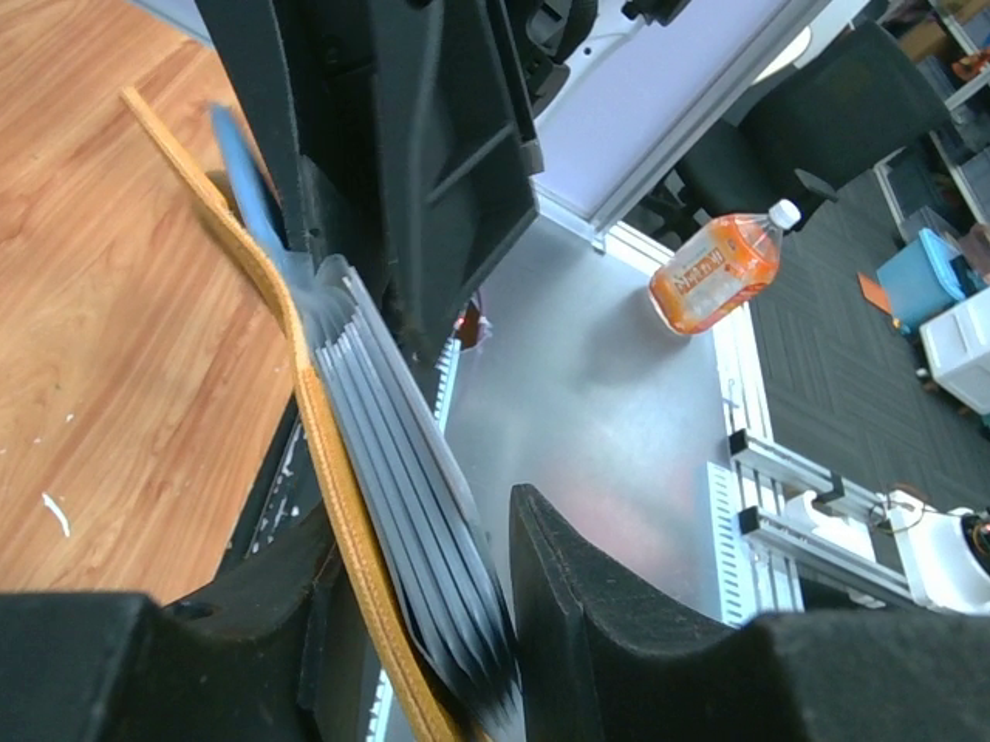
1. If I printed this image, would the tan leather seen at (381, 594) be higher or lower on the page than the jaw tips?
lower
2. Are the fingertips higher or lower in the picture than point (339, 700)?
higher
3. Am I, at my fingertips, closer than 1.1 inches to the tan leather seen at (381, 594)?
nope
